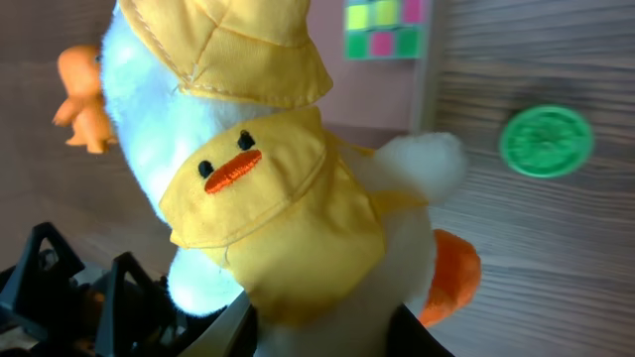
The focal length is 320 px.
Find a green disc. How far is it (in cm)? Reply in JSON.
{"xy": [546, 141], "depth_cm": 21.8}
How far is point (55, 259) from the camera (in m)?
0.31
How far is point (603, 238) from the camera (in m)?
0.24
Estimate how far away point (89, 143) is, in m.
0.44
